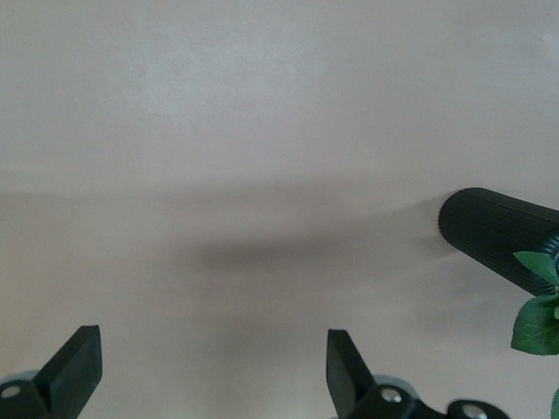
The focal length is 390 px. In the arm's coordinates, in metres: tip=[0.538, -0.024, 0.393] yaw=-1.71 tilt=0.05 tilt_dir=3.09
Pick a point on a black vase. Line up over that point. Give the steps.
Black vase: at (489, 224)
Spot straight below the gripper: (230, 192)
Offset right in the image ≈ 0.305 m
Offset up in the image ≈ -0.027 m
Image right, in the arm's axes = (cos(yaw), sin(yaw)) = (cos(-1.71), sin(-1.71)) = (-0.139, -0.990)
Image up, in the arm's axes = (-sin(yaw), cos(yaw)) = (0.990, -0.139)
Move = offset right × image right + offset up × image up = 0.305 × (-0.139, -0.990) + (-0.027) × (0.990, -0.139) = (-0.069, -0.298) m
Goal = tip + move = (0.538, -0.024) + (-0.069, -0.298) = (0.469, -0.322) m
Length of the move = √((-0.069)² + (-0.298)²) = 0.306 m
Already lined up (within 0.02 m)? 0.306 ≥ 0.02, so no
